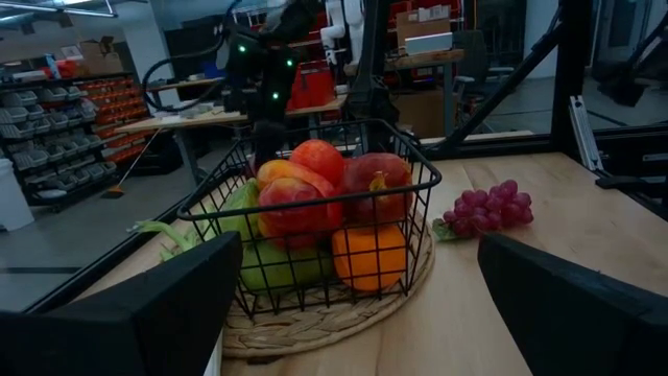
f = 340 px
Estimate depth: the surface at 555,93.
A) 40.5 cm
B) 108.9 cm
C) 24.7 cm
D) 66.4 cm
D)

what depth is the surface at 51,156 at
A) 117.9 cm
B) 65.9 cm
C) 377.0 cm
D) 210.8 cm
C)

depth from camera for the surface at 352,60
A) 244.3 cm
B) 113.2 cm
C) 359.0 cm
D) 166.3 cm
A)

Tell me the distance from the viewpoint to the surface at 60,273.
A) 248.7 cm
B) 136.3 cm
A)

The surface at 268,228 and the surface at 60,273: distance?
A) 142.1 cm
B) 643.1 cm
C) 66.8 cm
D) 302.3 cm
D)

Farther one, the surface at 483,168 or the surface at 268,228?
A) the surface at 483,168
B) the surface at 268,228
A)

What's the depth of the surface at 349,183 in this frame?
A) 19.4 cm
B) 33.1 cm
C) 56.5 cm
B)

